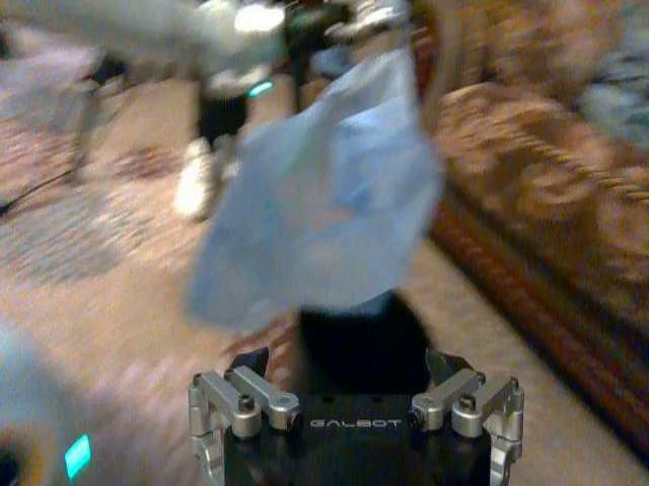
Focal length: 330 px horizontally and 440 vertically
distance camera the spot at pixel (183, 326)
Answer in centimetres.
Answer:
About 73.6 cm.
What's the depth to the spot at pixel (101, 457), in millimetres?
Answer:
About 537 mm.
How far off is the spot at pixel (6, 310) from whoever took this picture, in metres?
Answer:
About 0.677 m.
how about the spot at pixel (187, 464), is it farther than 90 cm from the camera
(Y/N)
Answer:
N.
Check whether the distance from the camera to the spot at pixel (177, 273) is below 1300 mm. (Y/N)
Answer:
Y.
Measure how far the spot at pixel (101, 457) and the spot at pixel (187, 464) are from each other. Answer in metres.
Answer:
About 0.133 m.
